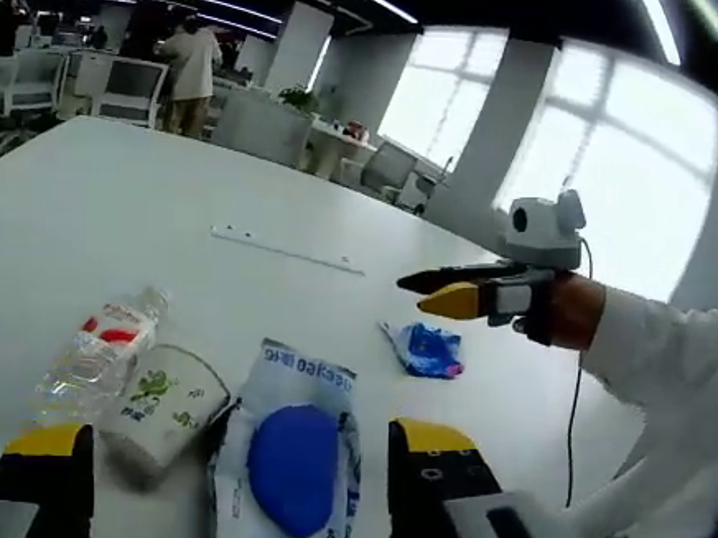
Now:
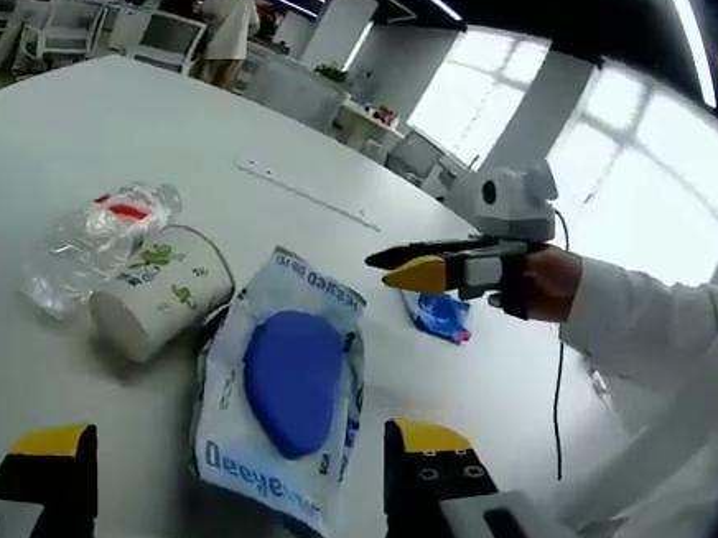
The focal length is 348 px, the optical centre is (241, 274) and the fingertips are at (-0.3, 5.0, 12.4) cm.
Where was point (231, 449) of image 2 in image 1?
out of view
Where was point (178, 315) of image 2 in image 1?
[182, 436]
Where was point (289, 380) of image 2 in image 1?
[290, 474]
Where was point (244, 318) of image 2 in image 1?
[243, 426]
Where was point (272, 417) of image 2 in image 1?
[279, 509]
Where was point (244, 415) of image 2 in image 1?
[254, 515]
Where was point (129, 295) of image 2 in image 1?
[135, 430]
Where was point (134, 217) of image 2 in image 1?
[124, 341]
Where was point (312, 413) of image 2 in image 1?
[314, 497]
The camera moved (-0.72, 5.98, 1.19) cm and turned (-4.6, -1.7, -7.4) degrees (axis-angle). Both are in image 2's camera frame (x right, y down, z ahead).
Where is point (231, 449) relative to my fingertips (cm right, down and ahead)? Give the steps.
Same point in image 1: out of view, so can't triangulate
Depth ≈ 15.7 cm
Right of the camera ≈ -0.5 cm
Down from the camera ≈ 8.7 cm
From the fingertips = (right, down, depth) - fingertips = (-0.5, 8.7, 15.7) - (-0.3, 5.0, 12.4) = (-0.2, 3.7, 3.3) cm
Would the fingertips close on that exact spot? no
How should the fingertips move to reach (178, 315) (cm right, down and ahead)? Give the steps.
Same point in image 1: (182, 436)
Lens distortion: too large to triangulate
Depth ≈ 20.6 cm
Right of the camera = (x - centre x) × depth / focal length = (178 - 241) × 20.6 / 348 = -3.7 cm
Down from the camera = (y - centre y) × depth / focal length = (315 - 274) × 20.6 / 348 = 2.4 cm
From the fingertips = (right, down, depth) - fingertips = (-3.7, 2.4, 20.6) - (-0.3, 5.0, 12.4) = (-3.4, -2.6, 8.2) cm
Would the fingertips close on that exact spot? no
